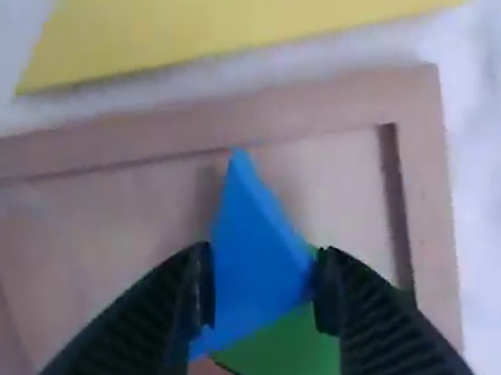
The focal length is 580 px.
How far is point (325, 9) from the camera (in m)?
0.113
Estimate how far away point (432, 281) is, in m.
0.130
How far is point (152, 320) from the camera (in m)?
0.101
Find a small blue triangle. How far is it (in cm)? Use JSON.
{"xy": [263, 260], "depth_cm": 12.5}
